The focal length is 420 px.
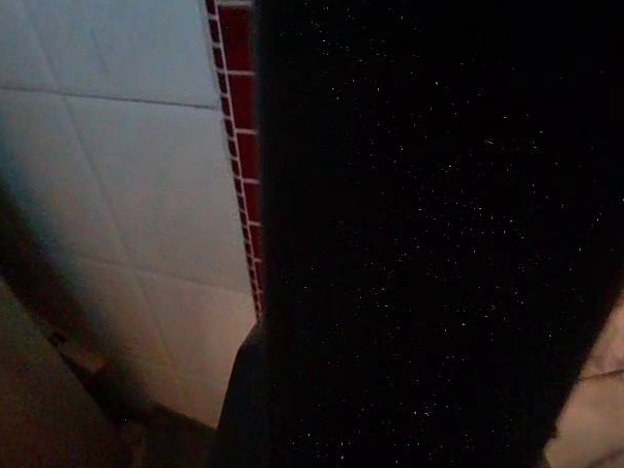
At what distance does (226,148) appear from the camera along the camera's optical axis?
1.222ft

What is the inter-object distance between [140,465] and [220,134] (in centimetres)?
71.7

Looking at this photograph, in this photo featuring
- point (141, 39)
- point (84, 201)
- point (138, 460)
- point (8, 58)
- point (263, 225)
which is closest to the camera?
point (263, 225)

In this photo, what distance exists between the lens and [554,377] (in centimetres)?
6.1

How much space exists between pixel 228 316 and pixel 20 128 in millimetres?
307

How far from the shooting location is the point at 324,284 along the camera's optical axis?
0.06 meters

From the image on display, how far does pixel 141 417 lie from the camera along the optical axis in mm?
830

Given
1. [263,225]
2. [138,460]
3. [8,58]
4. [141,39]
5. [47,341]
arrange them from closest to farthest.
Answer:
[263,225]
[141,39]
[8,58]
[47,341]
[138,460]

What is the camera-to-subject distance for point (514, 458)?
0.206 feet

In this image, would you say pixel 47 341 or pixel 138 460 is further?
pixel 138 460

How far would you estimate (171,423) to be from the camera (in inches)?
32.53

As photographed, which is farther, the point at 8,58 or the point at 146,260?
the point at 146,260

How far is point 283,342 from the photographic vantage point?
0.06 metres

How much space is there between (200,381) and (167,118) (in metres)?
0.47

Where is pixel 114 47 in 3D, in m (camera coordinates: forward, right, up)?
(0.342, -0.161, 0.152)

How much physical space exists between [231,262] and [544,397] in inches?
16.75

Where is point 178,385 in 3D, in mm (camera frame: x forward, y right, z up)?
(728, -232, -261)

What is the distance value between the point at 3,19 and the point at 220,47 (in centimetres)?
20.5

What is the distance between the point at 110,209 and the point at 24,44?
17.8cm

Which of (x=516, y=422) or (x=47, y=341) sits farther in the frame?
(x=47, y=341)

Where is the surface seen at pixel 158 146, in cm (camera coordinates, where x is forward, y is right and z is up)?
(39.5, -14.4, 8.2)

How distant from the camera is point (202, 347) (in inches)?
24.05

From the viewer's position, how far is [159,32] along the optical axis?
32.2 cm
